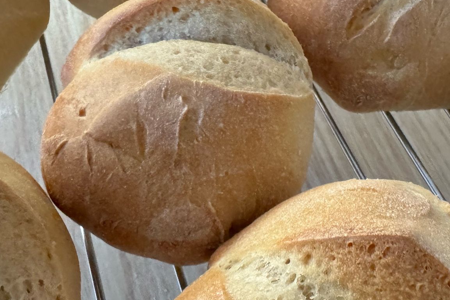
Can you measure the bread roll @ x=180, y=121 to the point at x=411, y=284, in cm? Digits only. 8.4
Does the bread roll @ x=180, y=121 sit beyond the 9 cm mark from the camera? yes
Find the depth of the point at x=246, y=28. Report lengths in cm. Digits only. 25.0
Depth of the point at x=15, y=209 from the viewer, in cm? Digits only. 21.1
